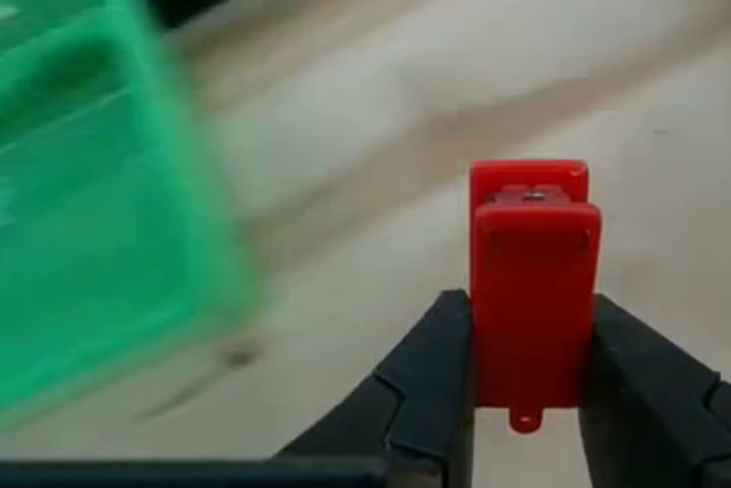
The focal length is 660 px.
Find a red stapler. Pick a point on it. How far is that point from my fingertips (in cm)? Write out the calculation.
Where the fingertips would meet: pixel (523, 338), depth ≈ 11.0 cm
Red stapler: pixel (531, 309), depth ≈ 8.9 cm
Ahead = object depth − fingertip depth = 8.9 − 11.0 = -2.1 cm
Right of the fingertips ≈ -0.1 cm
Down from the fingertips ≈ -0.7 cm
Straight-line distance = √(ahead² + right² + down²) = √((-2.1)² + (-0.1)² + (-0.7)²) = 2.2 cm
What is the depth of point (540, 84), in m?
0.19
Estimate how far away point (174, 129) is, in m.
0.17
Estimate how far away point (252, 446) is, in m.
0.18
